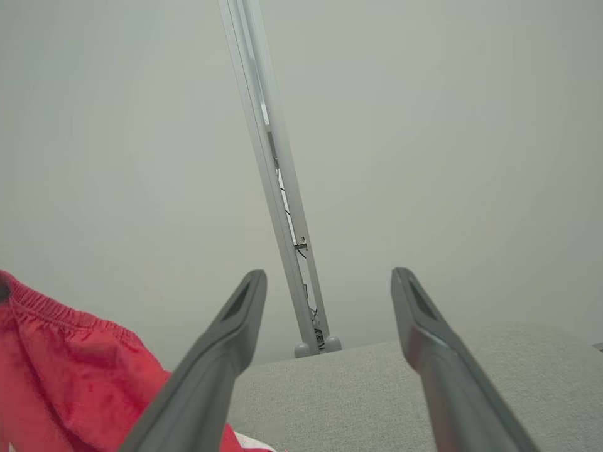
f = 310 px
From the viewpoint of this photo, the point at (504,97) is 61.4 cm away.
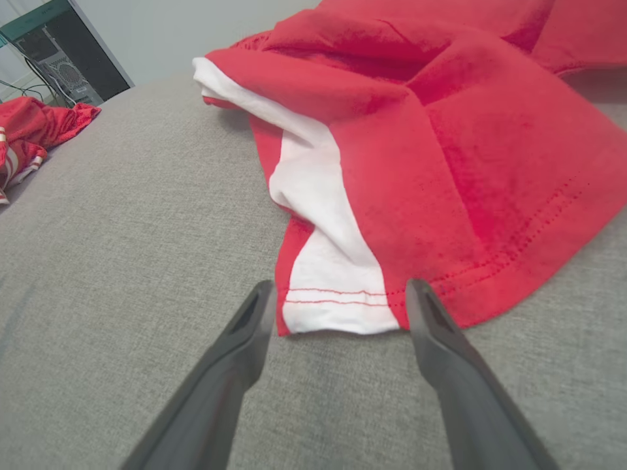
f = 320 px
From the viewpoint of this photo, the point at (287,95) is 17.9 cm away.
